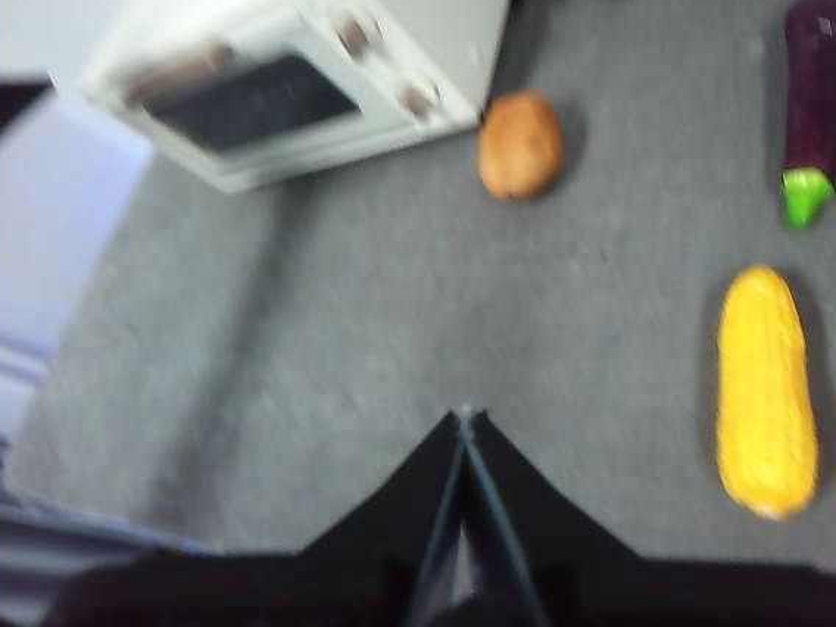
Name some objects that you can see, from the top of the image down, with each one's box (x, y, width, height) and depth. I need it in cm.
- brown potato: [478, 91, 86, 109], 48.2 cm
- yellow corn cob: [717, 266, 101, 252], 31.9 cm

